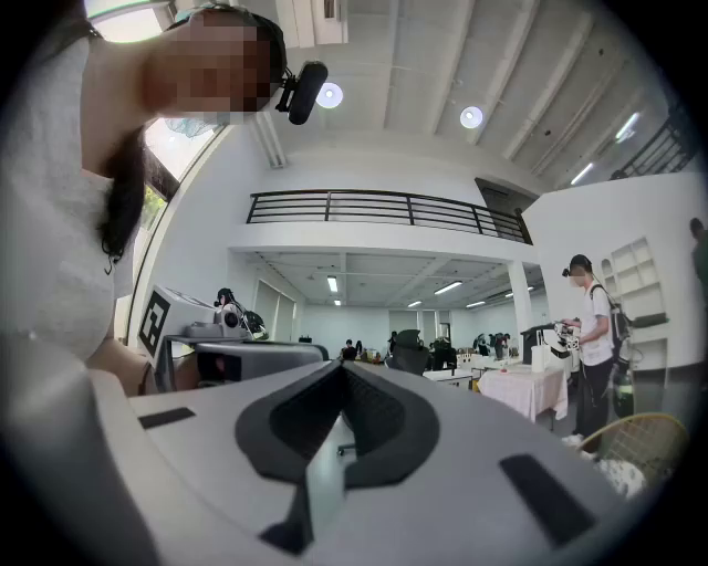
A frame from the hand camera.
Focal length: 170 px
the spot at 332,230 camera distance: 2.6 metres
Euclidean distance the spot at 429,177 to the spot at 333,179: 2.2 metres
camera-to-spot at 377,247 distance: 2.5 metres
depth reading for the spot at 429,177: 3.3 metres
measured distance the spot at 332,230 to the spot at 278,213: 1.3 metres
